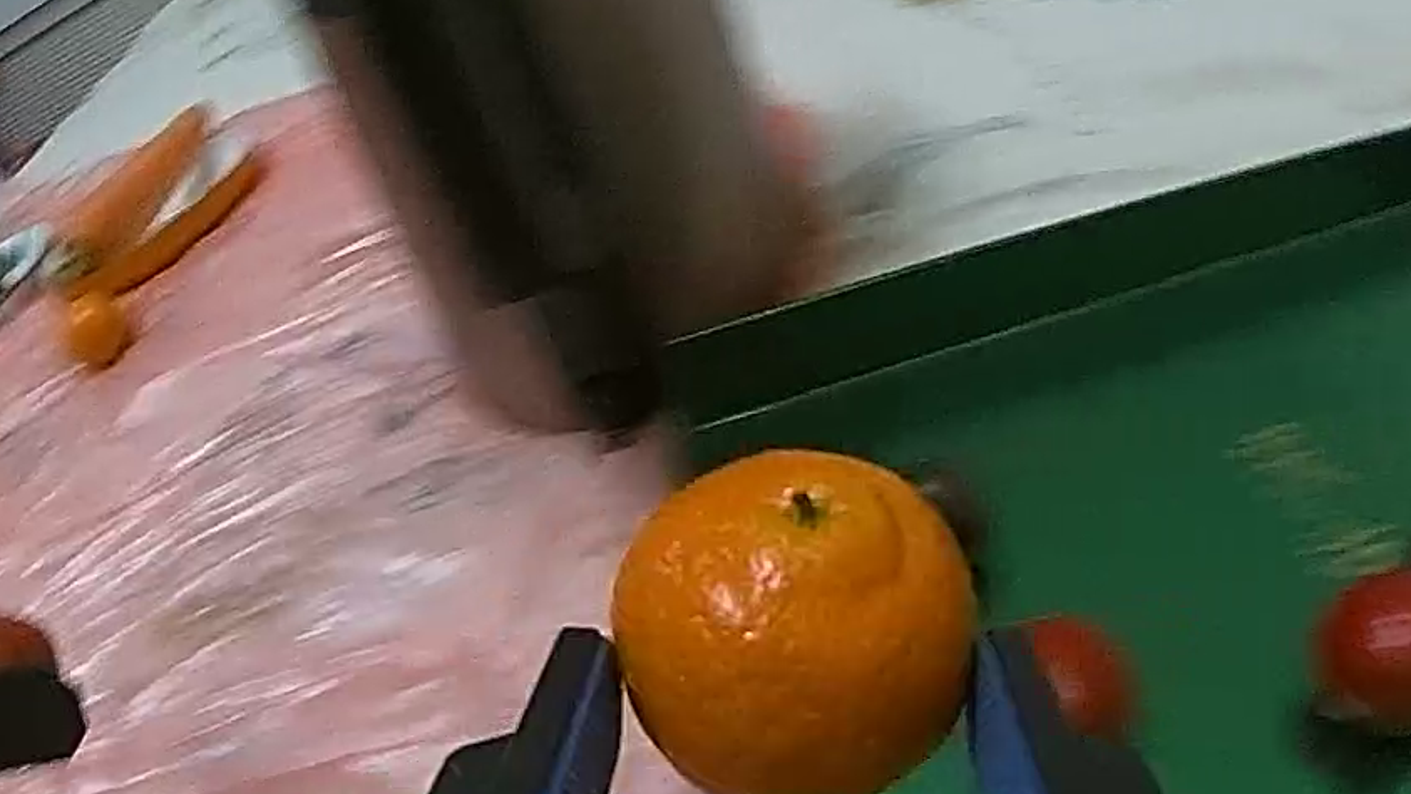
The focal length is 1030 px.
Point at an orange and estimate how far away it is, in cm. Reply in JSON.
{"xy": [797, 610], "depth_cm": 10.7}
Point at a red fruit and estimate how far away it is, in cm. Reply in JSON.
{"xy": [1391, 649], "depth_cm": 16.4}
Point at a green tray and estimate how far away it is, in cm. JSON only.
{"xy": [1197, 399], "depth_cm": 26.6}
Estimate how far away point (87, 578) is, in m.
0.314
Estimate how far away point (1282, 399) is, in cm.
25.8
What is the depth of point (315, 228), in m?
0.480
